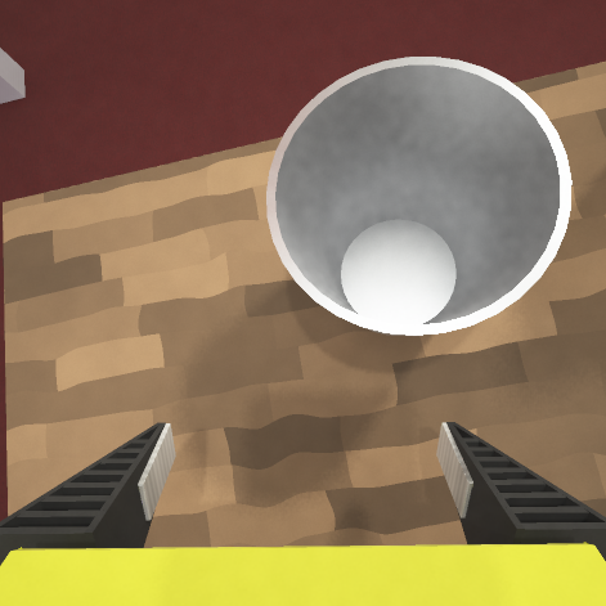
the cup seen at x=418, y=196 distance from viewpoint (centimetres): 20.2
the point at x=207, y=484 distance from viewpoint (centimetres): 21.4
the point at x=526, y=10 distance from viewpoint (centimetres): 127.5
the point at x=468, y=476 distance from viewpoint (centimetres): 12.6
